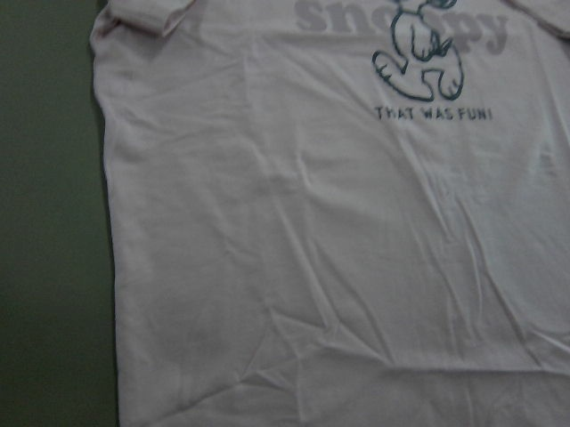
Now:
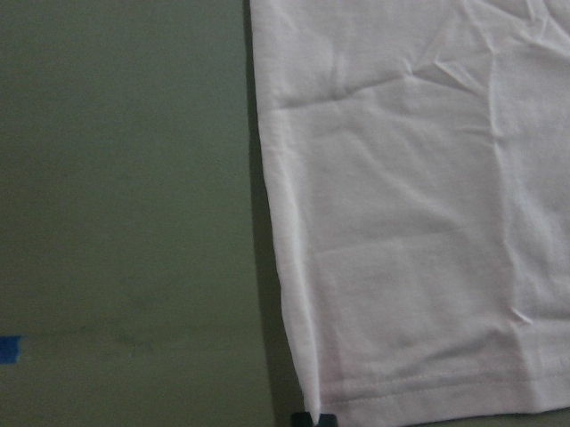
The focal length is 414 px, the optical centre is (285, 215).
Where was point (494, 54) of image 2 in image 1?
[300, 359]
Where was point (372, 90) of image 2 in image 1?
[210, 399]
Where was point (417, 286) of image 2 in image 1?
out of view
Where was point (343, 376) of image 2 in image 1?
out of view
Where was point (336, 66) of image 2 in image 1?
[182, 385]
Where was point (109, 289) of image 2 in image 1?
out of view
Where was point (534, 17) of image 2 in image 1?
[328, 325]
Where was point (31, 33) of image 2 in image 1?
out of view
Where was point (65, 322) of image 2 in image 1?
out of view
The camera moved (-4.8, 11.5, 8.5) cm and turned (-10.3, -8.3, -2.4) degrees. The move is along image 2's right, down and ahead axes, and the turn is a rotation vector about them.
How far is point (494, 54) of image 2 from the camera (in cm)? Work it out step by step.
In image 1: (300, 359)
Lens distortion: small
Corrected for the turn = (300, 359) rotated by (10.3, 8.3, 2.4) degrees = (355, 283)
Parallax in y = 283 - 54 = 229 px
Pixels from centre = 283 - 215 = 68 px
Depth = (focal length × move down - pixels from centre × move ahead) / parallax = (414 × 11.5 - 68 × 8.5) / 229 = (4761 - 578) / 229 = 4183 / 229 = 18.3 cm
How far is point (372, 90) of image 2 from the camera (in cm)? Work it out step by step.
In image 1: (210, 399)
Lens distortion: small
Corrected for the turn = (210, 399) rotated by (10.3, 8.3, 2.4) degrees = (268, 312)
Parallax in y = 312 - 90 = 222 px
Pixels from centre = 312 - 215 = 97 px
Depth = (focal length × move down - pixels from centre × move ahead) / parallax = (414 × 11.5 - 97 × 8.5) / 222 = (4761 - 824.5) / 222 = 3936.5 / 222 = 17.7 cm
